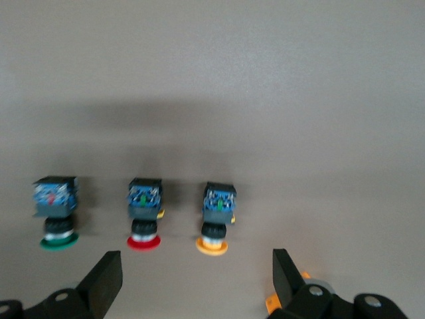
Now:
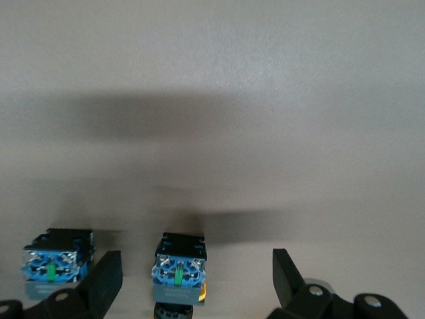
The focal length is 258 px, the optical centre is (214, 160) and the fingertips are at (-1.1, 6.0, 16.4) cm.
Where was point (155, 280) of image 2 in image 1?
[205, 207]
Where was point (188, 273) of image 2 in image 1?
[225, 203]
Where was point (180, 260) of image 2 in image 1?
[221, 194]
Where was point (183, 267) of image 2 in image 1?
[223, 199]
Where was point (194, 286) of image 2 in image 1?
[229, 212]
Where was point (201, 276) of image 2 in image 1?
[233, 205]
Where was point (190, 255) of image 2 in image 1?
[227, 190]
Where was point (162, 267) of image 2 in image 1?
[210, 199]
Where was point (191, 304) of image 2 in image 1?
[225, 224]
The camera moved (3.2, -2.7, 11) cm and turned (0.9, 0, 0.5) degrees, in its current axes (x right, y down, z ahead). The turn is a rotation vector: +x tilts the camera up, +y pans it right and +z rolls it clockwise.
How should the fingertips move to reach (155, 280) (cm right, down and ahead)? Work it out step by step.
Same point in image 1: (205, 207)
Lens distortion: small
Corrected for the turn = (205, 207) rotated by (-0.9, 0, -0.5) degrees = (205, 211)
Disparity in y = 211 - 280 = -69 px
Pixels from centre = 211 - 160 = 51 px
Depth = (focal length · move down - pixels from centre · move ahead) / disparity = (258 · (-2.7) - 51 · 11) / (-69) = (-696.6 - 561) / (-69) = -1257.6 / (-69) = 18.2 cm
Right of the camera = (x - centre x) · depth / focal length = (155 - 214) · 18.2 / 258 = -4.2 cm
Down from the camera = (y - centre y) · depth / focal length = (280 - 160) · 18.2 / 258 = 8.5 cm
Offset = (right, down, depth) - fingertips = (-4.2, 8.5, 18.2) - (-1.1, 6.0, 16.4) = (-3.1, 2.5, 1.8) cm
Between the fingers? no
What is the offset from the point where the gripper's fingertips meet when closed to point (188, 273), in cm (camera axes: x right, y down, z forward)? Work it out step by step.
Same point in image 1: (225, 203)
Lens distortion: small
Corrected for the turn = (225, 203) rotated by (-0.9, 0, -0.5) degrees = (225, 207)
Disparity in y = 207 - 273 = -66 px
Pixels from centre = 207 - 160 = 47 px
Depth = (focal length · move down - pixels from centre · move ahead) / disparity = (258 · (-2.7) - 47 · 11) / (-66) = (-696.6 - 517) / (-66) = -1213.6 / (-66) = 18.4 cm
Right of the camera = (x - centre x) · depth / focal length = (188 - 214) · 18.4 / 258 = -1.9 cm
Down from the camera = (y - centre y) · depth / focal length = (273 - 160) · 18.4 / 258 = 8.1 cm
Offset = (right, down, depth) - fingertips = (-1.9, 8.1, 18.4) - (-1.1, 6.0, 16.4) = (-0.8, 2.1, 2.0) cm
Between the fingers? no
